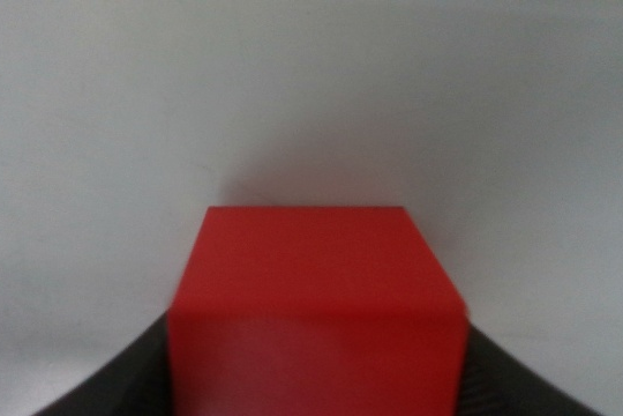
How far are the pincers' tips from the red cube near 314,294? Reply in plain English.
The distance from the fingertips to the red cube near 314,294 is 34mm.

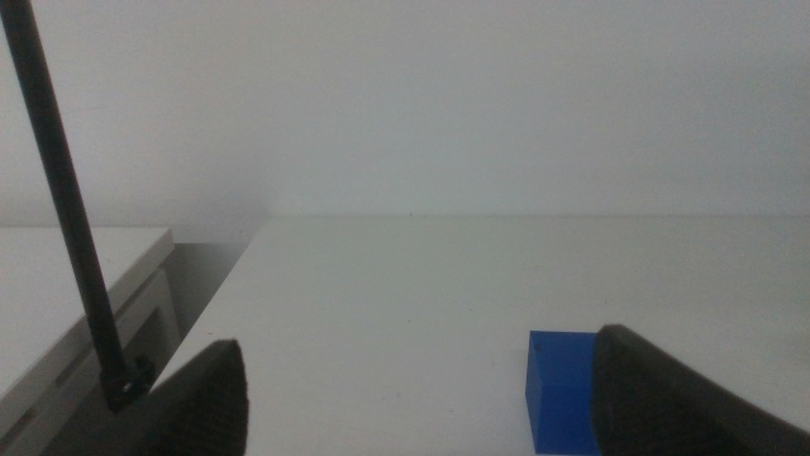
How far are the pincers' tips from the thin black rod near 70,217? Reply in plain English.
The distance from the fingertips to the thin black rod near 70,217 is 414mm.

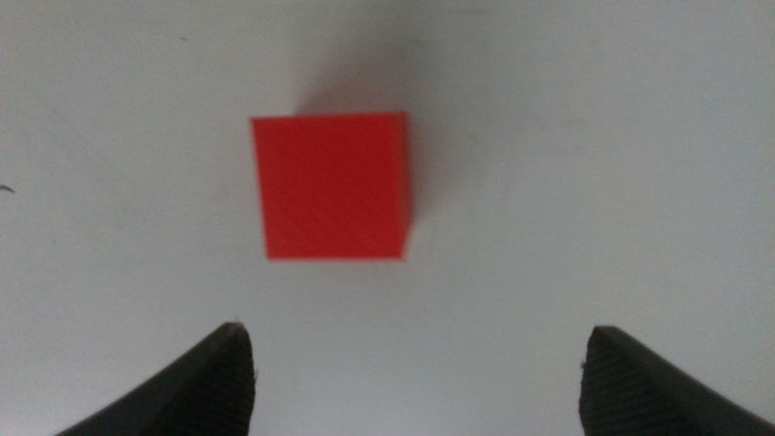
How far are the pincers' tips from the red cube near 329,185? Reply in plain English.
The distance from the fingertips to the red cube near 329,185 is 77mm.

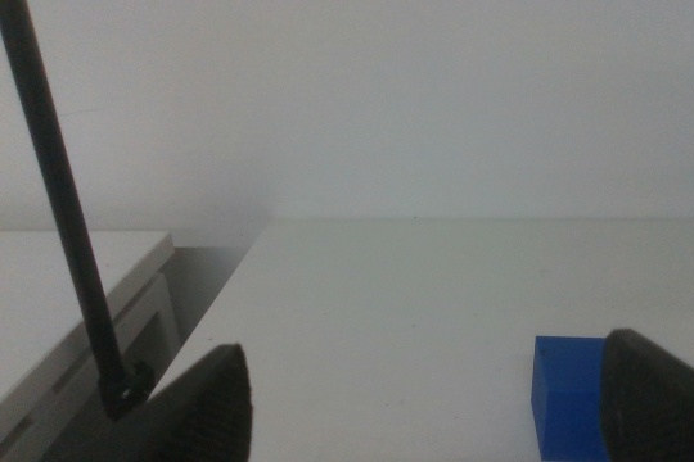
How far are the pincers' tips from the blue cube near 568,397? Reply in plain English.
The distance from the fingertips to the blue cube near 568,397 is 209mm.

